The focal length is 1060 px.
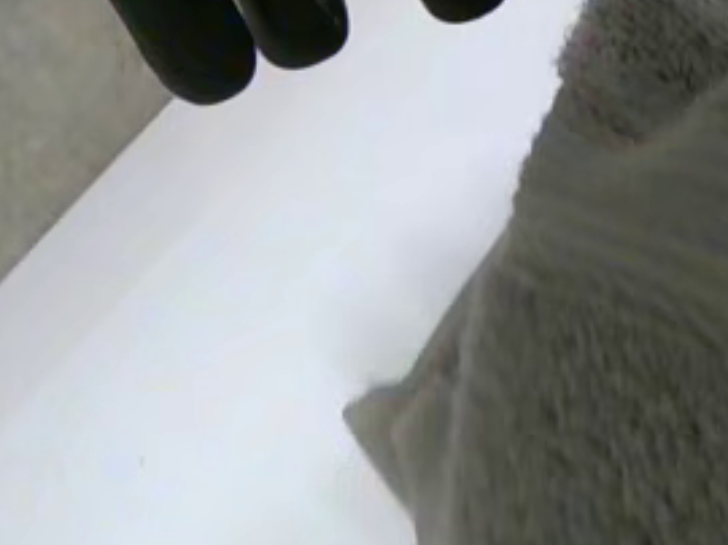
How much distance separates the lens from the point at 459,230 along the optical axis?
0.314m

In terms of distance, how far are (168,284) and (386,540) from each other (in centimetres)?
20.9

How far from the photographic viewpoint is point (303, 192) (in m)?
0.405

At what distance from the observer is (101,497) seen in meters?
0.369

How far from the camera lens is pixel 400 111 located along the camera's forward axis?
389 mm

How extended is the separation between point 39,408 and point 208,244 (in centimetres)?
9.4

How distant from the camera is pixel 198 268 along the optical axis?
1.403ft

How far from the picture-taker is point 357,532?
0.262 metres

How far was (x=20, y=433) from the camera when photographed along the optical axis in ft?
1.482

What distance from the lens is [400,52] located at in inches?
16.59

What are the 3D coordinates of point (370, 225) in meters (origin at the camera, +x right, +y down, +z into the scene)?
(0.003, -0.016, 0.353)

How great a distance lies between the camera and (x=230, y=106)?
52.0 cm

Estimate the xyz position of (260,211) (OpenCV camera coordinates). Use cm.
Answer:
(-3.9, -2.4, 42.0)

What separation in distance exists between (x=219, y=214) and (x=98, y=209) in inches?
5.34

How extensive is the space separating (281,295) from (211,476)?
0.221ft

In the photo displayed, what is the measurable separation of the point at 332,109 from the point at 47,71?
0.674ft

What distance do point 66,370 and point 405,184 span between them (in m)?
0.181

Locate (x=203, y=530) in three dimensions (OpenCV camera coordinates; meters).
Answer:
(-0.043, 0.071, 0.313)
